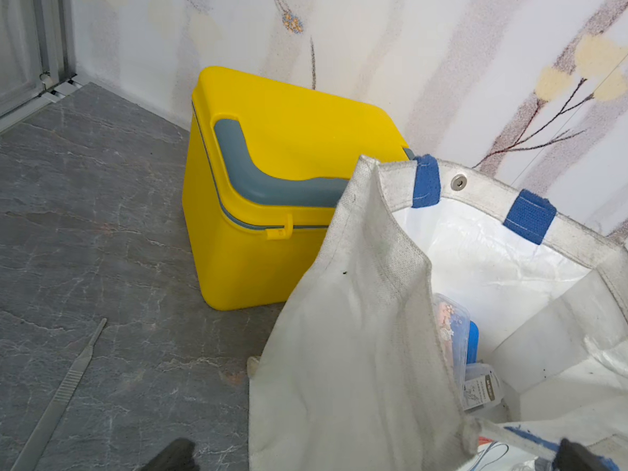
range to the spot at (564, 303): 30 centimeters
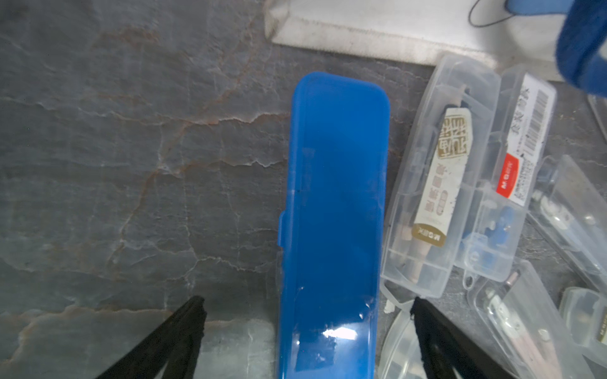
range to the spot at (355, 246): 10 centimeters
